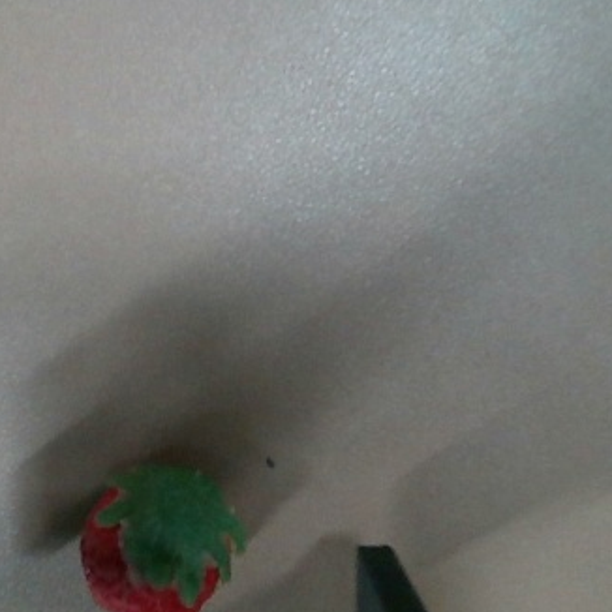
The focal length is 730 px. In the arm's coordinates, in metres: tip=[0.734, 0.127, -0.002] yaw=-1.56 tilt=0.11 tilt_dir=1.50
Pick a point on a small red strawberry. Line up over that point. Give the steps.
Small red strawberry: pixel (164, 534)
Going straight down, the gripper lands at: (155, 562)
Offset right in the picture: about 0.005 m
Offset up in the picture: about 0.016 m
Picture right, in the arm's axes = (cos(yaw), sin(yaw)) = (cos(-1.56), sin(-1.56)) = (0.011, -1.000)
Picture up, in the arm's axes = (-sin(yaw), cos(yaw)) = (1.000, 0.011)
Move = offset right * picture right + offset up * picture up = 0.005 * (0.011, -1.000) + 0.016 * (1.000, 0.011) = (0.016, -0.005) m
Target = tip + move = (0.734, 0.127) + (0.016, -0.005) = (0.750, 0.122) m
Distance to move = sqrt(0.016^2 + (-0.005)^2) = 0.017 m
Lined up before moving (within 0.02 m)? 0.017 < 0.02, so yes
